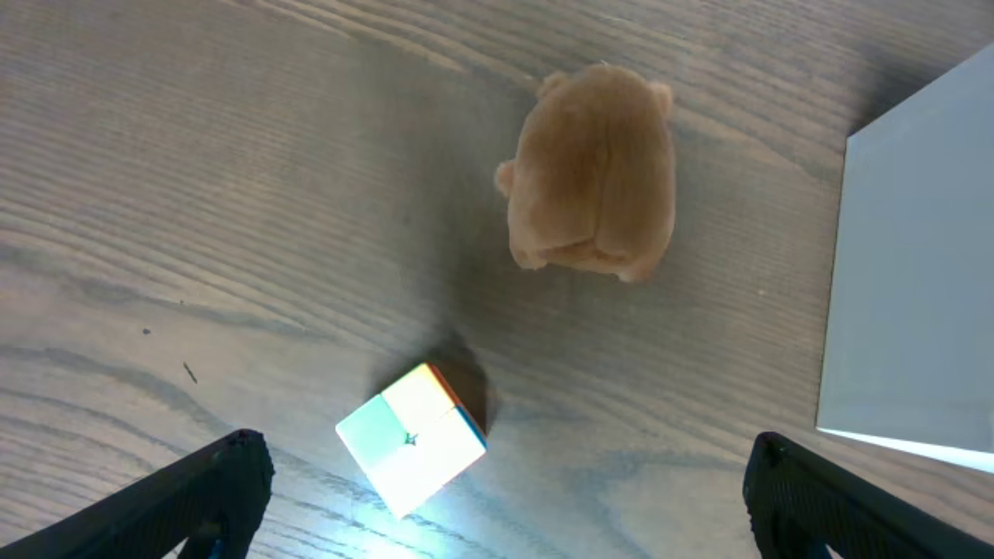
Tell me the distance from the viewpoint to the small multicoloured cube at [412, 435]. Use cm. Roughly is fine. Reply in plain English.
In camera coordinates, the small multicoloured cube at [412, 435] has a depth of 22 cm.
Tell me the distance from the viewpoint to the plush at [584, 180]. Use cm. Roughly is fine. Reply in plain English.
In camera coordinates, the plush at [584, 180] has a depth of 23 cm.
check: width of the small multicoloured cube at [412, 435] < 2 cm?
No.
